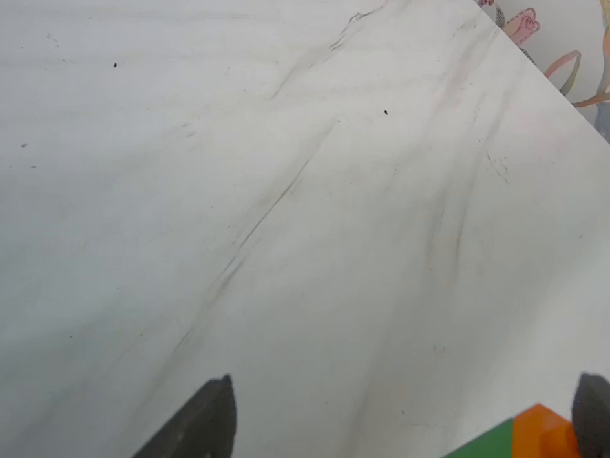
Check whether the distance from the camera to the surface at (327, 456) exceeds 40 centimeters. Reply YES or NO. NO.
depth of the surface at (403, 427) 23.4 centimeters.
What distance is the surface at (145, 225) from the camera at? 25.2 centimeters.
Distance, the surface at (483, 409) to the surface at (15, 110)? 29.9 centimeters.
For this image, is the camera closer to the surface at (419, 103) or not, when compared with the surface at (15, 110)? Reply YES or NO. NO.
I'm wondering how far the surface at (403, 427) is from the surface at (163, 366). 11.8 centimeters.
The surface at (483, 409) is how far from the camera? 25.2 centimeters.
